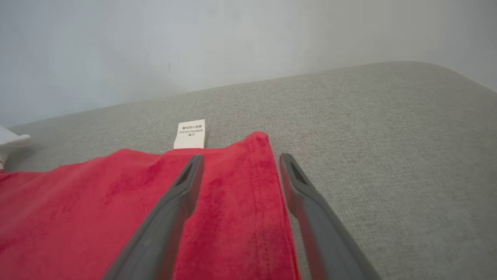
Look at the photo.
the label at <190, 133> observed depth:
18 cm
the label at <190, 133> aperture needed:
3 cm
